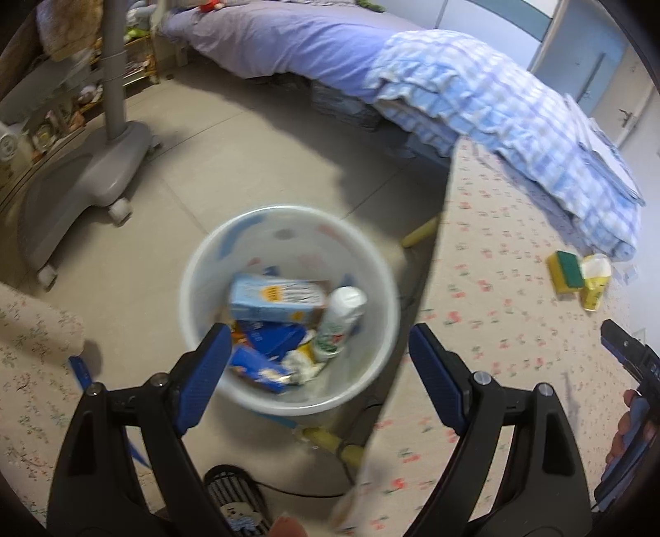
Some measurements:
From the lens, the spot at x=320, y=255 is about 29.0 centimetres away.
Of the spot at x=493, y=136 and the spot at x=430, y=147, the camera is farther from the spot at x=430, y=147.
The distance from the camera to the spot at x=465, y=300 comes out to 21.8 centimetres.
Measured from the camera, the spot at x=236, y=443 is 36.3 centimetres away.
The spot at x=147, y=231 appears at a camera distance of 53.2 centimetres.
